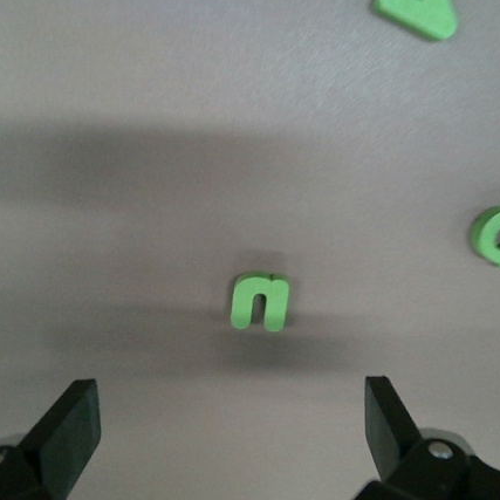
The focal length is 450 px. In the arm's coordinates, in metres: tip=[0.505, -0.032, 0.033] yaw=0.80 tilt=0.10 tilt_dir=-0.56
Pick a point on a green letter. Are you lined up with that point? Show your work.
Green letter: at (241, 303)
Where the gripper would land: (235, 336)
Gap right in the image ≈ 0.003 m
Gap up in the image ≈ 0.018 m
Image right, in the arm's axes = (cos(yaw), sin(yaw)) = (cos(0.80), sin(0.80)) = (0.697, 0.717)
Image up, in the arm's axes = (-sin(yaw), cos(yaw)) = (-0.717, 0.697)
Move = gap right × image right + gap up × image up = 0.003 × (0.697, 0.717) + 0.018 × (-0.717, 0.697) = (-0.011, 0.015) m
New position = tip + move = (0.505, -0.032) + (-0.011, 0.015) = (0.494, -0.017) m
Length of the move = √((-0.011)² + 0.015²) = 0.019 m
Lined up (within 0.02 m)? 0.019 < 0.02, so yes
